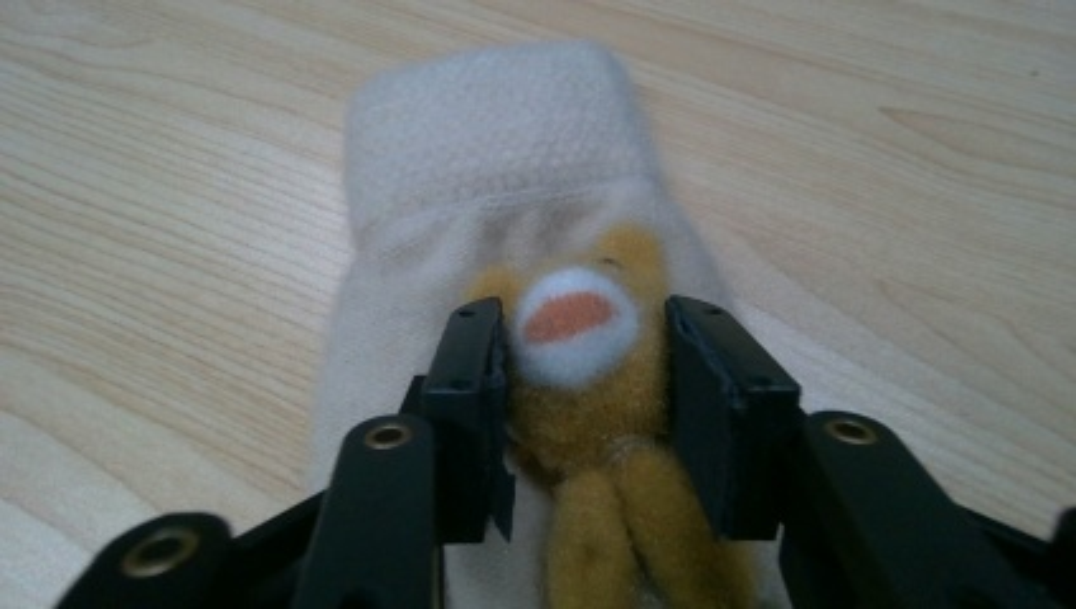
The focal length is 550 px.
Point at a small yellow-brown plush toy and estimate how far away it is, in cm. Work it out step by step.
Position in the image: (587, 414)
Endpoints: (566, 260), (645, 572)
Apparent size = sqrt((645 - 566)^2 + (572 - 260)^2) = 322 px
Physical size: about 5.2 cm
Depth = focal length * physical size / apparent size = 550 * 5.2 / 322 = 8.9 cm
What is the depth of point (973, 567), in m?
0.049
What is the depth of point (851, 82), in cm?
16.1
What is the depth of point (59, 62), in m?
0.169
